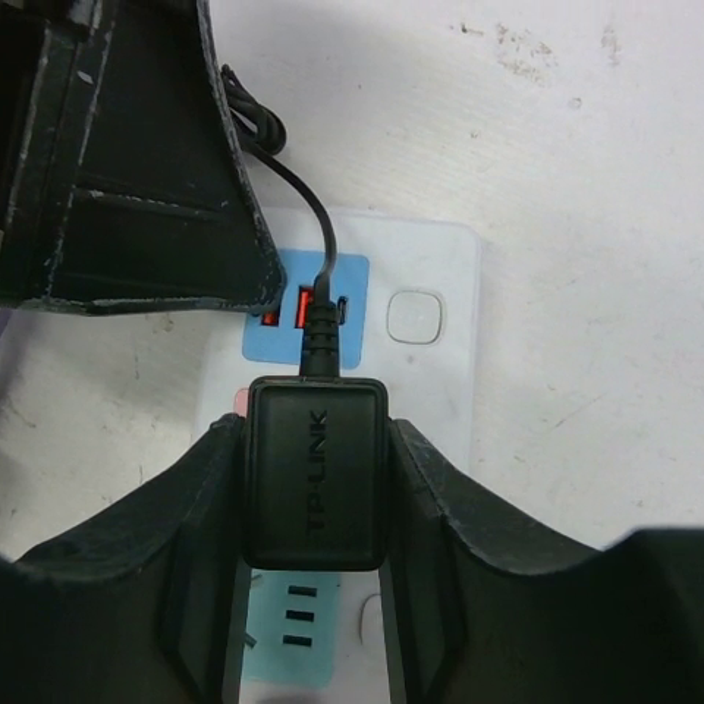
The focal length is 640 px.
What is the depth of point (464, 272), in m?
0.185
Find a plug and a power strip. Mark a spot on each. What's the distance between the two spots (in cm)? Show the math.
Plug: at (316, 440), depth ≈ 12.5 cm
Power strip: at (407, 270), depth ≈ 18.5 cm
Difference in the image plane ≈ 4.8 cm
Depth difference = 18.5 − 12.5 = 6.0 cm
Distance = √(difference in the image plane² + depth difference²) = √(4.8² + 6.0²) = 7.7 cm
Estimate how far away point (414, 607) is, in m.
0.099
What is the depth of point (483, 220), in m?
0.220
